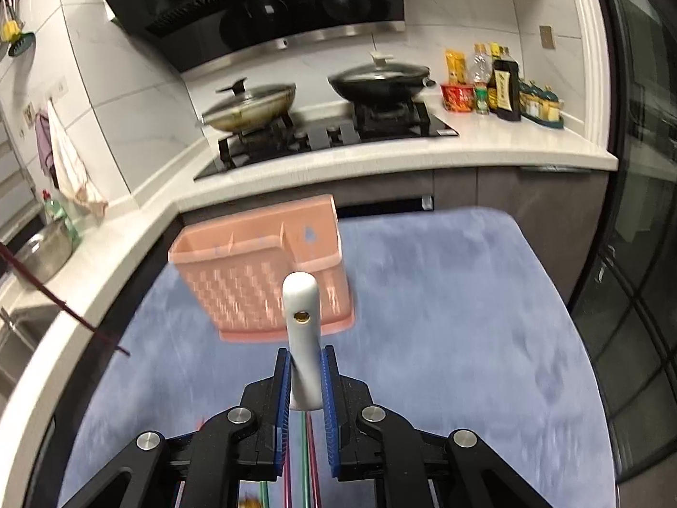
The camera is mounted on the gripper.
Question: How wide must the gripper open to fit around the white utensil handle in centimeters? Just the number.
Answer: 1.2

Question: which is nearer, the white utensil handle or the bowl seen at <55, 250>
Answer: white utensil handle

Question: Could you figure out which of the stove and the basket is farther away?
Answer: stove

